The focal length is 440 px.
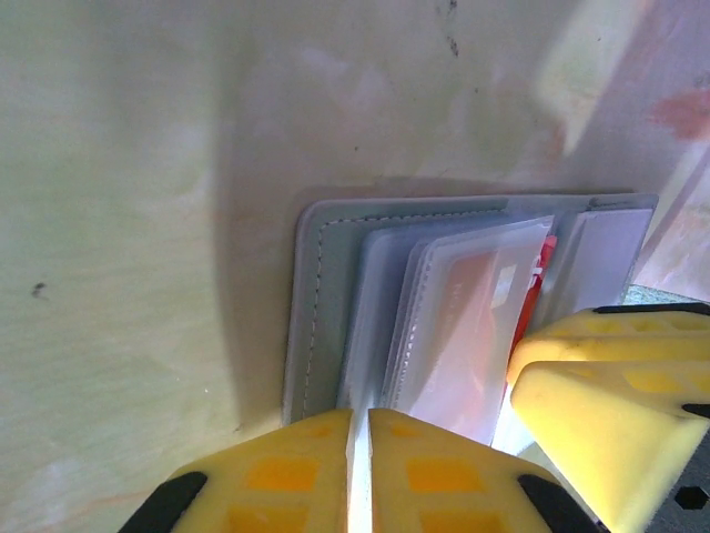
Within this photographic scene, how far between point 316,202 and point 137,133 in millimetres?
30

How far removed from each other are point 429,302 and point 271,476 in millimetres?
43

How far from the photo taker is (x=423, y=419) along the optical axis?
10.5 cm

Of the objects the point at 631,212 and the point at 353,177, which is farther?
the point at 631,212

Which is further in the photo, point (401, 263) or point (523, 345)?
point (523, 345)

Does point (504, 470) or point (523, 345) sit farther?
point (523, 345)

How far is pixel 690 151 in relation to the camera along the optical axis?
0.625 ft

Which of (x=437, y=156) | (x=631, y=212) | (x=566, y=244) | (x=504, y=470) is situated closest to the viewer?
(x=504, y=470)

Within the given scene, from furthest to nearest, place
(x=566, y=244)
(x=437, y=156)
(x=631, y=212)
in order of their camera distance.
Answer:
(x=631, y=212), (x=566, y=244), (x=437, y=156)

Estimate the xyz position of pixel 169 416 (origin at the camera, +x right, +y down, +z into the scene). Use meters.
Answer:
(-0.031, 0.025, 0.073)

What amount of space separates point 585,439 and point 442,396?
3.5 centimetres

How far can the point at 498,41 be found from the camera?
90mm

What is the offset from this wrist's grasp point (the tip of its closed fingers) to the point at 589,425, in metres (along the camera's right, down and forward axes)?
(0.054, 0.008, 0.007)

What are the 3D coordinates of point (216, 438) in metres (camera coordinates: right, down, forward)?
(-0.026, 0.032, 0.081)

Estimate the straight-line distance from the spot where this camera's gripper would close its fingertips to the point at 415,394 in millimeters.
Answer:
13

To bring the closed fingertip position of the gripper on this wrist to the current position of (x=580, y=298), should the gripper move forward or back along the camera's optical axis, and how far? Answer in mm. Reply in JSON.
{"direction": "forward", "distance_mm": 53}

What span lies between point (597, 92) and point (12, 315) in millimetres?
142

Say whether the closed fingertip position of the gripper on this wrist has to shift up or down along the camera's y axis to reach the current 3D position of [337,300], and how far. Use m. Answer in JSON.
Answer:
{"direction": "up", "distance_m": 0.023}

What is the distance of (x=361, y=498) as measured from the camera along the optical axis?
100 millimetres

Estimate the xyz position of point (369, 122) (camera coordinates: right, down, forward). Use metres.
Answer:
(0.003, -0.025, 0.077)

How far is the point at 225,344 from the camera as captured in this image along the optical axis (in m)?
0.074

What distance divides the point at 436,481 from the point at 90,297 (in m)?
0.055

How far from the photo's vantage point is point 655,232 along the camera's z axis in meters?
0.199

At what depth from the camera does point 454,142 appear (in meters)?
0.092

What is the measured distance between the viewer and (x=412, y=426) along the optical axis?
8.0cm

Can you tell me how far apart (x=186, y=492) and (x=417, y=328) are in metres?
0.050

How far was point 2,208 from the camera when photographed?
0.049m
